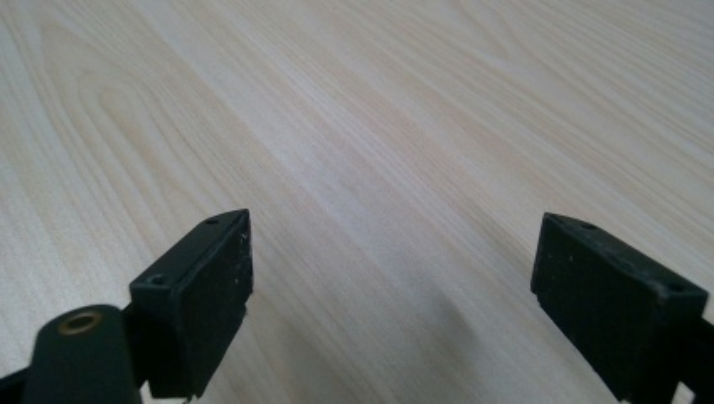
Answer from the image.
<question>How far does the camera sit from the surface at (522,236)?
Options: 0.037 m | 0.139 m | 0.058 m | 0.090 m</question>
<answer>0.139 m</answer>
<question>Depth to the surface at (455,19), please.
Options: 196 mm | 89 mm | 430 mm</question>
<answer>196 mm</answer>
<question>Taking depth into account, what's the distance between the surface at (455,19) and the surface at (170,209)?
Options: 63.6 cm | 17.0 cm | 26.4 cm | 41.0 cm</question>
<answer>17.0 cm</answer>
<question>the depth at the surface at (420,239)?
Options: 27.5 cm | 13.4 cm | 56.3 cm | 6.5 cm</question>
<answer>13.4 cm</answer>
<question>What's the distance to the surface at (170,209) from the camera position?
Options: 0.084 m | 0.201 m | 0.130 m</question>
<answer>0.130 m</answer>
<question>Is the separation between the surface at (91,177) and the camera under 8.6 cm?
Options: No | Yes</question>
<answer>No</answer>
